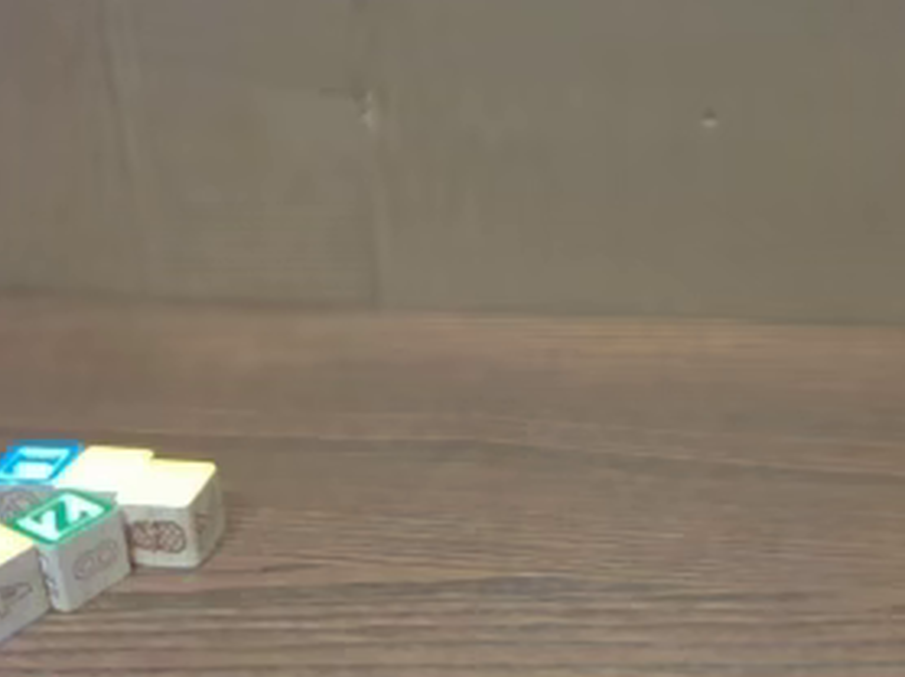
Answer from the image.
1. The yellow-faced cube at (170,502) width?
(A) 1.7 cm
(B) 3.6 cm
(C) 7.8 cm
B
